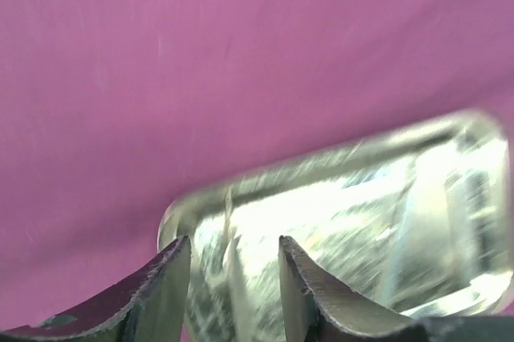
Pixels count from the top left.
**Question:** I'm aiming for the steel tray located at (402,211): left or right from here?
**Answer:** Right

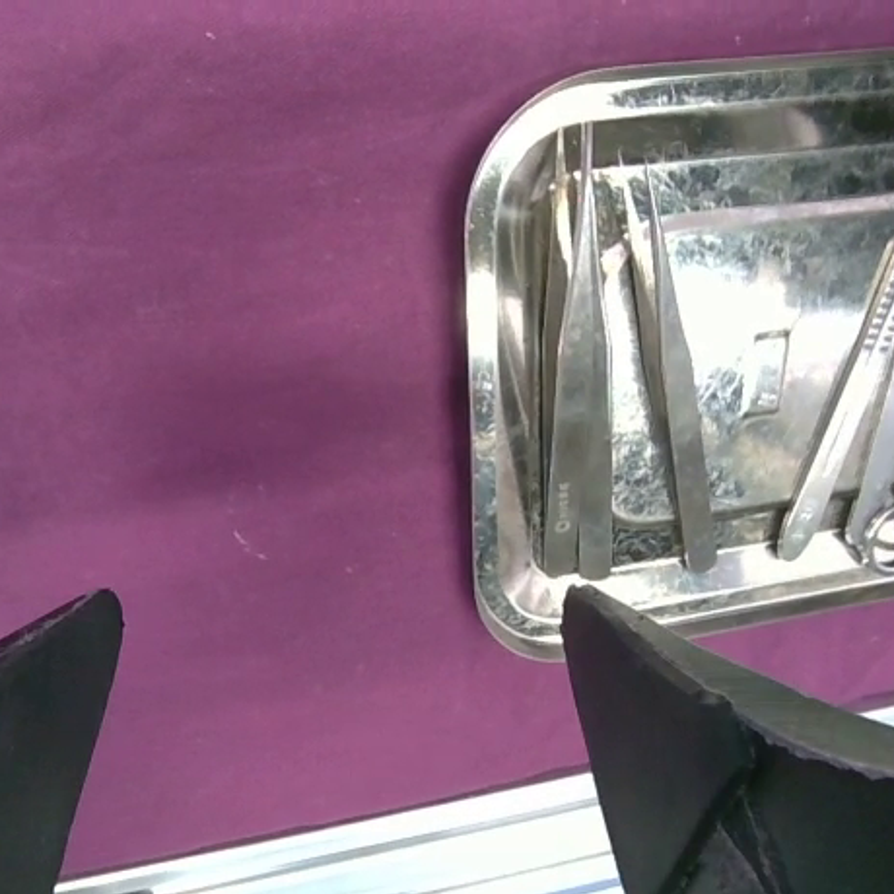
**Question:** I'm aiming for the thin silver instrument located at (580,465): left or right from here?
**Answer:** Right

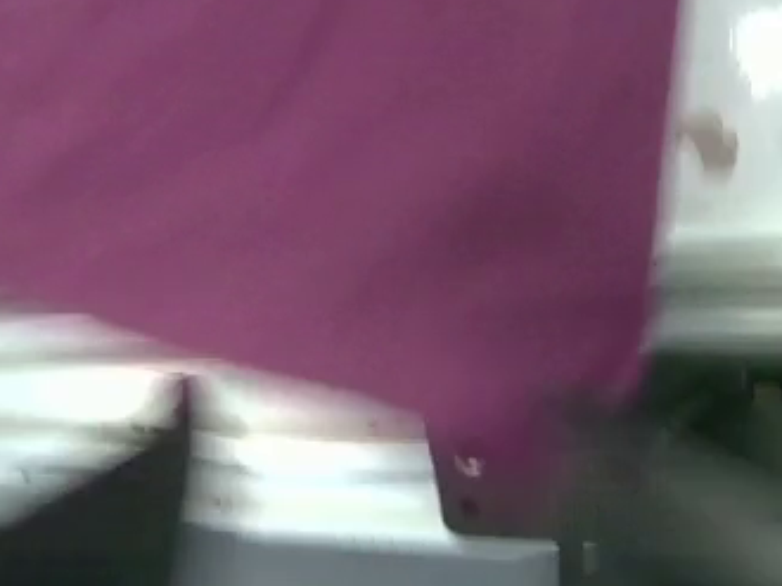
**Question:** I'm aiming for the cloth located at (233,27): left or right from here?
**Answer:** Left

